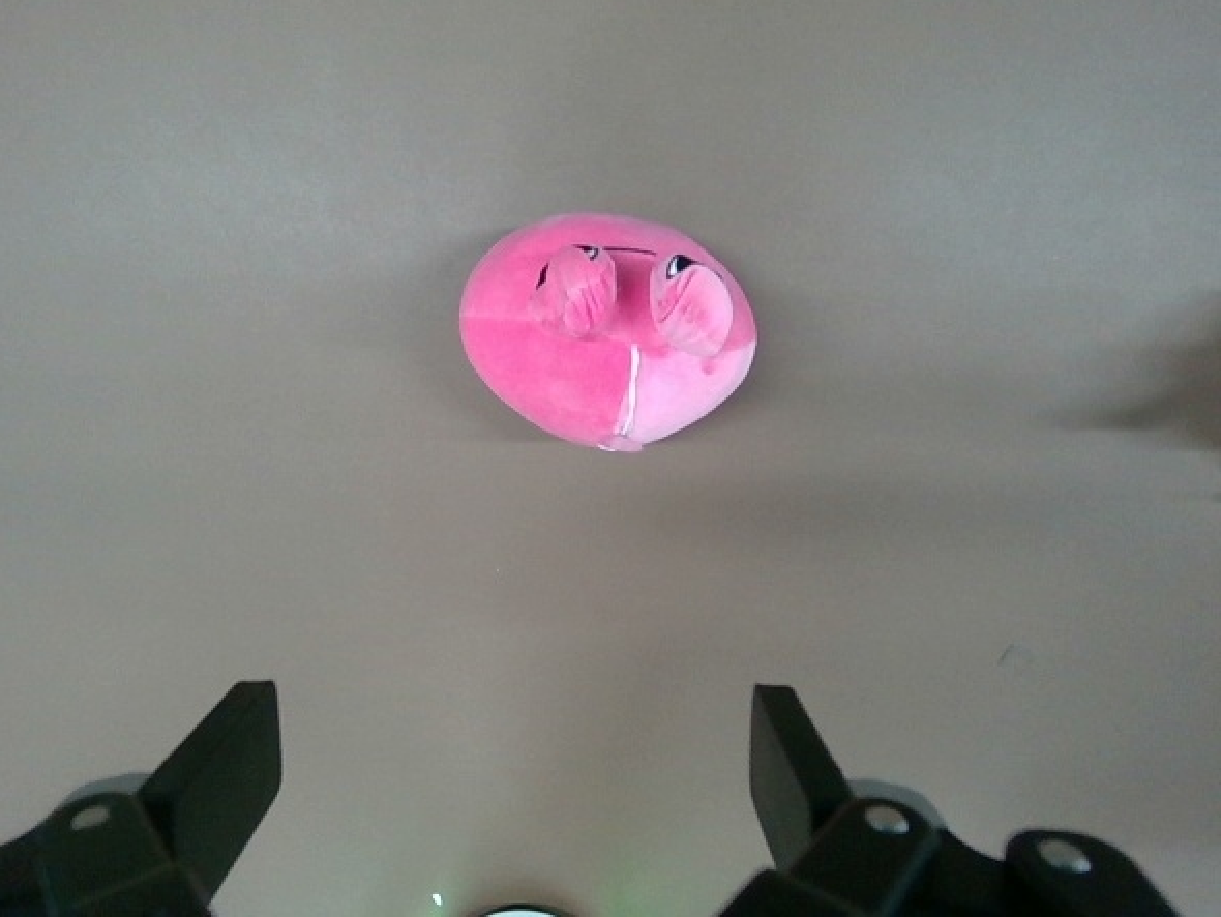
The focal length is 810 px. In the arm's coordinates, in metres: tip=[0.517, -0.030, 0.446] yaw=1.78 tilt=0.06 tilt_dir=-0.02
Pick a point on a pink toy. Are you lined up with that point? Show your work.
Pink toy: at (607, 326)
Where the gripper would land: (560, 422)
Error right in the picture: about 0.031 m
Error up in the picture: about 0.075 m
Picture right, in the arm's axes = (cos(yaw), sin(yaw)) = (cos(1.78), sin(1.78)) = (-0.208, 0.978)
Picture up, in the arm's axes = (-sin(yaw), cos(yaw)) = (-0.978, -0.208)
Move = error right * picture right + error up * picture up = 0.031 * (-0.208, 0.978) + 0.075 * (-0.978, -0.208) = (-0.080, 0.015) m
New position = tip + move = (0.517, -0.030) + (-0.080, 0.015) = (0.437, -0.015) m
Length of the move = sqrt((-0.080)^2 + 0.015^2) = 0.081 m
Lined up (within 0.02 m)? 0.081 >= 0.02, so no
